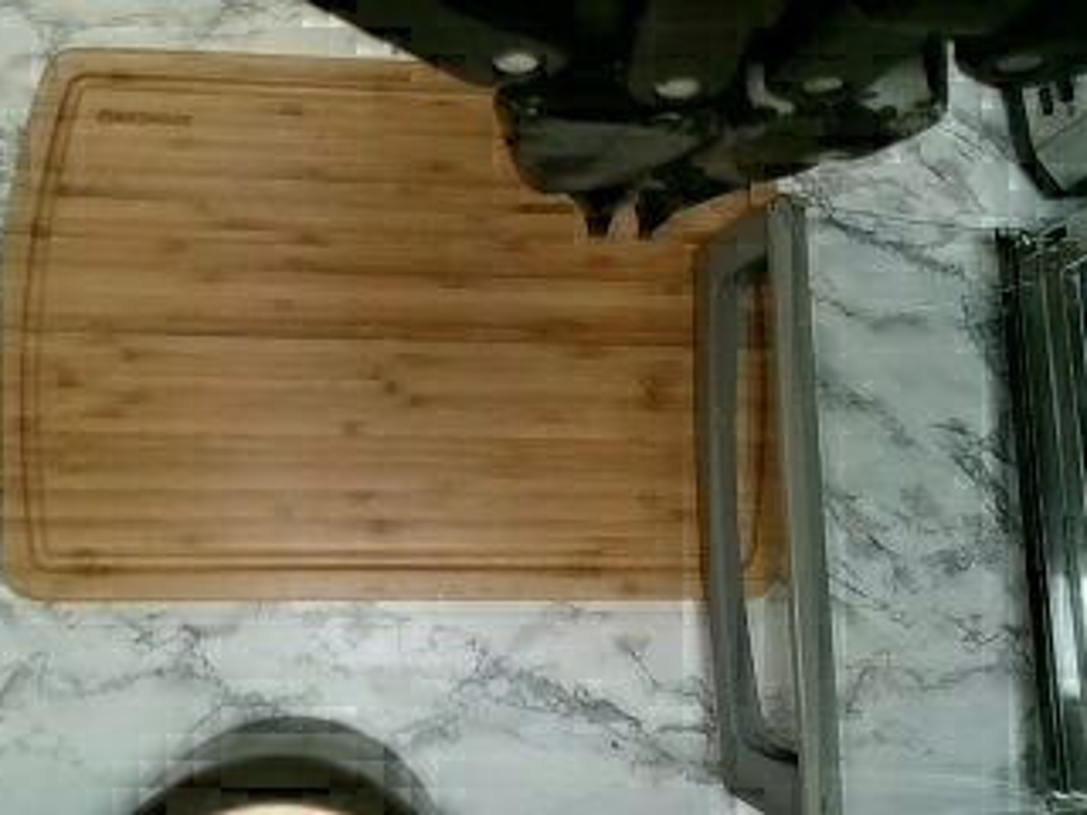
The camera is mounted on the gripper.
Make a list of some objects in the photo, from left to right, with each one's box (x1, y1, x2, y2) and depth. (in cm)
- black round bowl: [136, 717, 435, 815]; 51.9 cm
- gray plastic handle: [696, 200, 839, 815]; 52.7 cm

